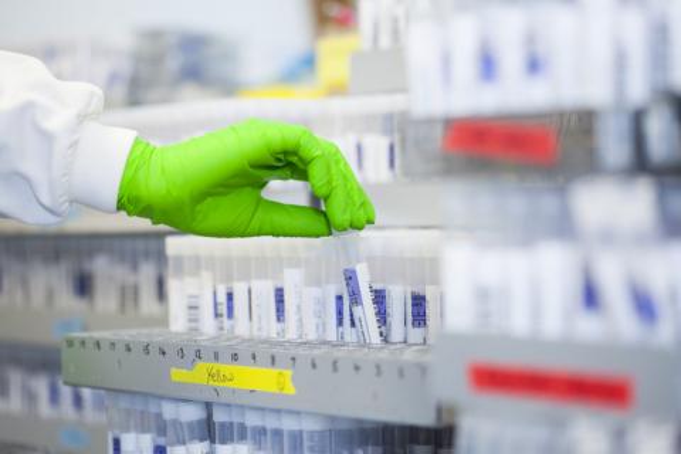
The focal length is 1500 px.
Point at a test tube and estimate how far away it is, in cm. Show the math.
Pixel: (292, 288)
Edges: (292, 338), (294, 239)
Span in pixels = sqrt((294 - 292)^2 + (338 - 239)^2) = 99 px
Physical span ≈ 6.8 cm
Distance = focal length * physical span / span in pixels = 1500 * 6.8 / 99 = 103.0 cm
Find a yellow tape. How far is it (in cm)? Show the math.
Pixel: (237, 378)
Edges: (170, 372), (292, 382)
Span in pixels = sqrt((292 - 170)^2 + (382 - 372)^2) = 122 px
Physical span ≈ 7.7 cm
Distance = focal length * physical span / span in pixels = 1500 * 7.7 / 122 = 94.7 cm
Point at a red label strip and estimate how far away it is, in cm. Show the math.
Pixel: (552, 385)
Edges: (468, 376), (633, 395)
Span in pixels = sqrt((633 - 468)^2 + (395 - 376)^2) = 166 px
Physical span ≈ 8.6 cm
Distance = focal length * physical span / span in pixels = 1500 * 8.6 / 166 = 77.7 cm
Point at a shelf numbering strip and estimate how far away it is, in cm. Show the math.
Pixel: (258, 373)
Edges: (63, 356), (429, 388)
Span in pixels = sqrt((429 - 63)^2 + (388 - 356)^2) = 367 px
Physical span ≈ 23.0 cm
Distance = focal length * physical span / span in pixels = 1500 * 23.0 / 367 = 94.0 cm
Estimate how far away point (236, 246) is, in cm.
106.9
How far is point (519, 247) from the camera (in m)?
0.793
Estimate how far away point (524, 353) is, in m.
0.781
